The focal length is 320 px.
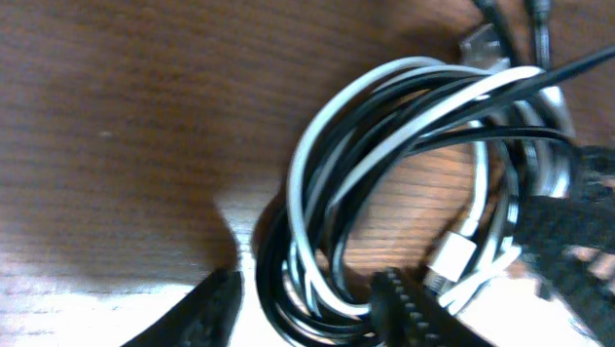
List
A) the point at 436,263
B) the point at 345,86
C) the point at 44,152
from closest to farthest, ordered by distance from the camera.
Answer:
1. the point at 44,152
2. the point at 345,86
3. the point at 436,263

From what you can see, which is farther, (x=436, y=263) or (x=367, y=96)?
(x=436, y=263)

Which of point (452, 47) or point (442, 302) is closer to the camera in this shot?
point (452, 47)

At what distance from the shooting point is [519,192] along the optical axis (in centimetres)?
12.2

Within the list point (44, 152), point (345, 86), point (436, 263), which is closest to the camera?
point (44, 152)

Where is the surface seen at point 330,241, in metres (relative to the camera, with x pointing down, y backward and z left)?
(0.022, -0.104, -0.008)

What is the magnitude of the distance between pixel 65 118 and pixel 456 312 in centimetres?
15.6

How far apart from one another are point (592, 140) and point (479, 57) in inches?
3.49

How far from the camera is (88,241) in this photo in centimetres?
8.2

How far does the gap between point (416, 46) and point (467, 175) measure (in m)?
0.056

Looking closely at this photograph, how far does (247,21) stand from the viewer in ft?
0.258

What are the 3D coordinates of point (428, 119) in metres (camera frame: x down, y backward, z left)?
(-0.016, -0.092, -0.035)

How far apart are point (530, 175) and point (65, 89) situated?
0.497ft

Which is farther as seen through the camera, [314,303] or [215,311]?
[314,303]

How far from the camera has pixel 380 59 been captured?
94 mm

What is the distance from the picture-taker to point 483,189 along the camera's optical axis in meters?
0.126

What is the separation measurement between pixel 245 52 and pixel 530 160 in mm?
112

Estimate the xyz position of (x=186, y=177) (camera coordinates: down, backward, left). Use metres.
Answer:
(0.001, -0.086, 0.033)

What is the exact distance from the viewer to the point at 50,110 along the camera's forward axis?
0.070m

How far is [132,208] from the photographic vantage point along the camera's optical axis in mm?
84

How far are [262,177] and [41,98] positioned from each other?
0.178ft

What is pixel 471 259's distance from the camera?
0.130 m

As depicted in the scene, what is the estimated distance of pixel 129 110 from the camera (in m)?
0.076
